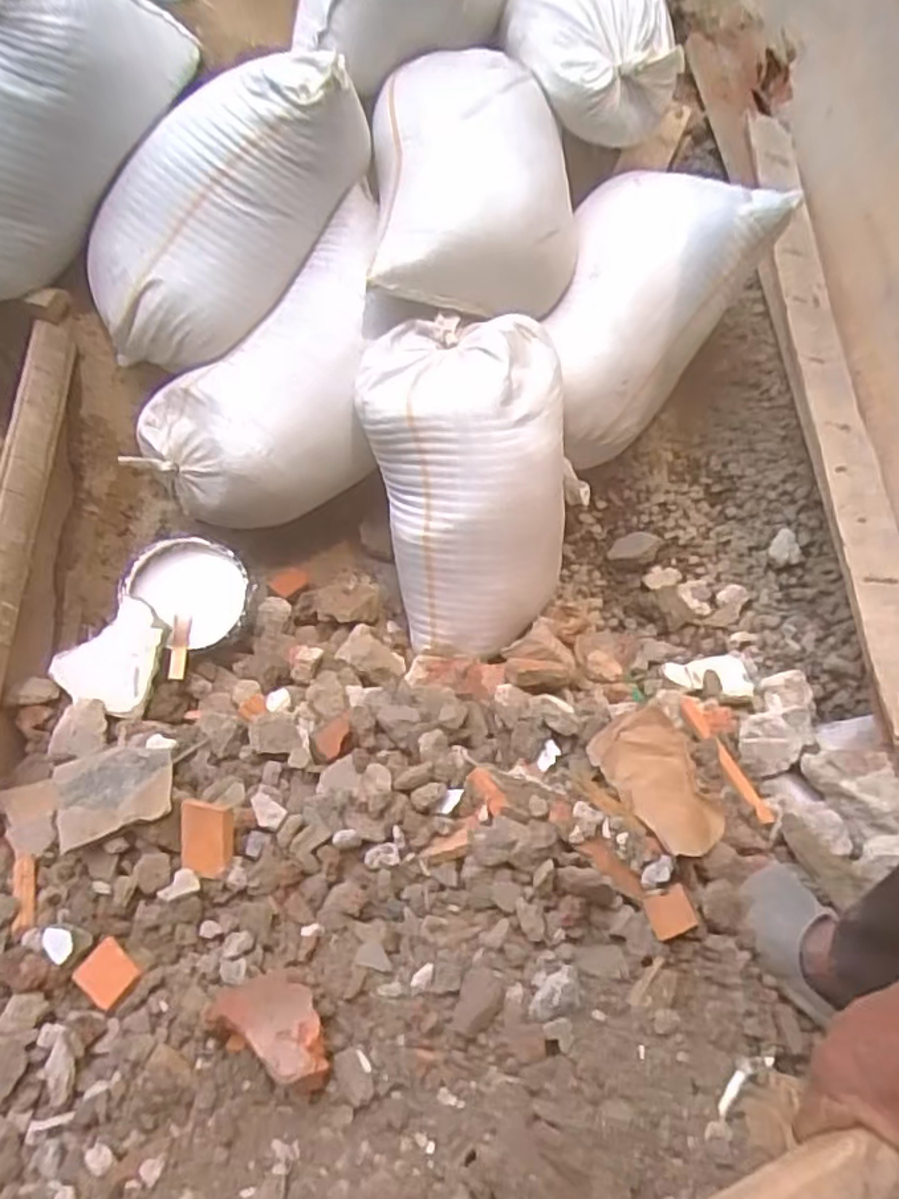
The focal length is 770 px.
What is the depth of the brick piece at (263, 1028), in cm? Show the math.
Opposite edges: (210, 1021), (321, 1021)
Real span ≈ 10.6 cm
Span in the image = 321 − 210 = 111 px
Distance = focal length × real span / span in the image = 770 × 10.6 / 111 = 73.5 cm
